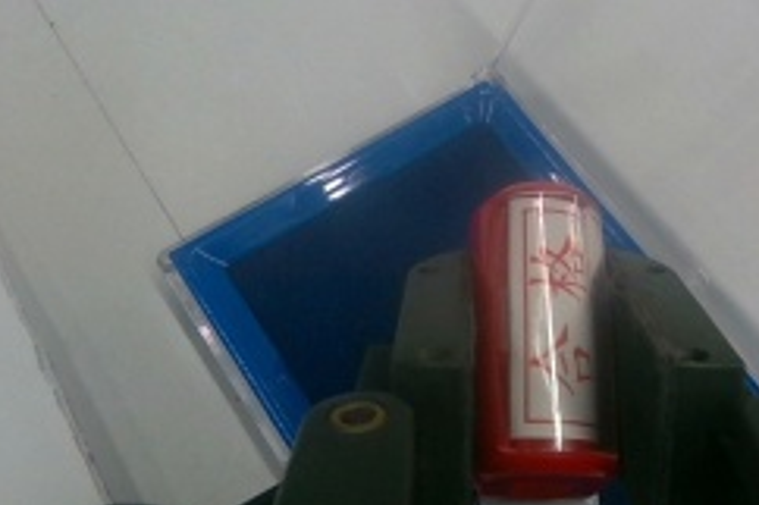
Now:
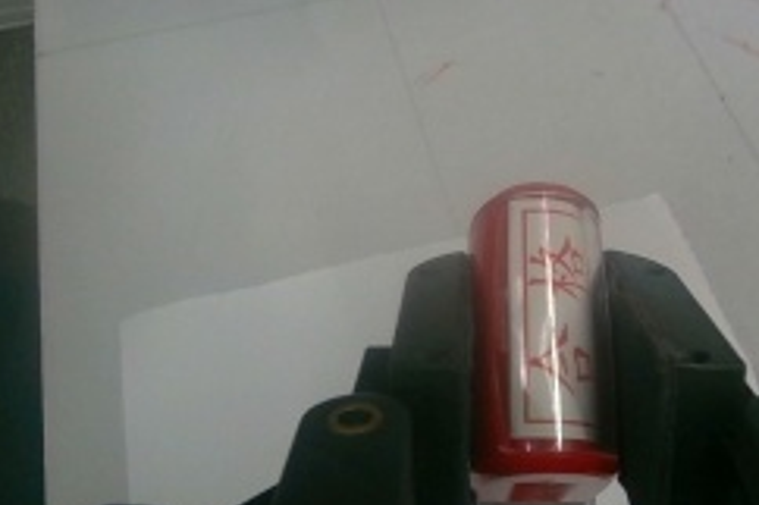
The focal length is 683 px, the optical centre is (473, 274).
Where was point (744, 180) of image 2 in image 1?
[70, 117]
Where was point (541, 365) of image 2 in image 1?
moved
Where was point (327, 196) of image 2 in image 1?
out of view
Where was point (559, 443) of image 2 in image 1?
moved
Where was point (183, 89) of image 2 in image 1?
out of view
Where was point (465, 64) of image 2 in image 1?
out of view
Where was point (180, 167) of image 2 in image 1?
out of view
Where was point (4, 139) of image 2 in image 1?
out of view
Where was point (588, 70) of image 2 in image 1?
out of view
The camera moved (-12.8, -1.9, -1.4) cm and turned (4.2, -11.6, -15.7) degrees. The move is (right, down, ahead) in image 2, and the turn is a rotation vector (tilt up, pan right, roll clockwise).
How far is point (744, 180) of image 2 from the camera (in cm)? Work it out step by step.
Same point in image 1: (70, 117)
Lens distortion: small
Corrected for the turn = (70, 117) rotated by (-4.2, 11.6, 15.7) degrees = (286, 104)
Shift in x = 286 − 744 = -458 px
Pixels from centre = 286 − 473 = -187 px
Depth = (focal length × move right − pixels from centre × move ahead) ÷ shift = (683 × (-12.8) − (-187) × (-1.4)) ÷ (-458) = (-8742.4 − 261.8) ÷ (-458) = -9004.2 ÷ (-458) = 19.7 cm
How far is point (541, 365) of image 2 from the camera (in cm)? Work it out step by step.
Same point in image 1: it moved, so can't triangulate
Depth by eye ≈ 8.8 cm
